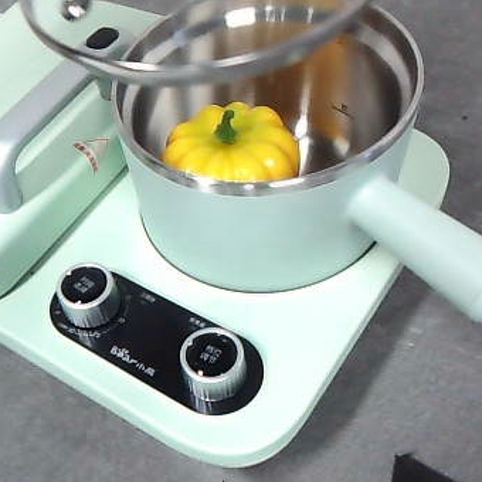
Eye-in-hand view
- moving the gripper 30 cm forward: do the fingertips end up past the small steamer at (257, 236)?
- Yes
- Considering only the image's vertical axis, to reach the small steamer at (257, 236), which way does the pumpkin at (231, 142) need to move?
- Down
- which direction should the gripper slide sideways so it gets farther from the pumpkin at (231, 142)?
- Left
- As pictured, is the small steamer at (257, 236) to the left or the right of the gripper fingers?
- Right
